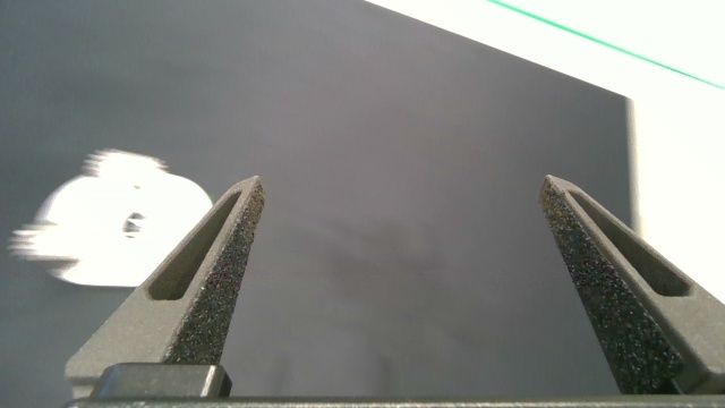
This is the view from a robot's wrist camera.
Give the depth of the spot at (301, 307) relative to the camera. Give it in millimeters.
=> About 394 mm.
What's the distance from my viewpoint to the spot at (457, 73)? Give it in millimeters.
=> About 598 mm.
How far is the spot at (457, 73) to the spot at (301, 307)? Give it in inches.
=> About 17.3 in.
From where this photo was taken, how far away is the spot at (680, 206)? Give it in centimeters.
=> About 54.1 cm.
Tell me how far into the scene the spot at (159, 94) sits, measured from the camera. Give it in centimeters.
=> About 49.4 cm.
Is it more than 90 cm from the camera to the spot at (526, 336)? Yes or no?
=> No.
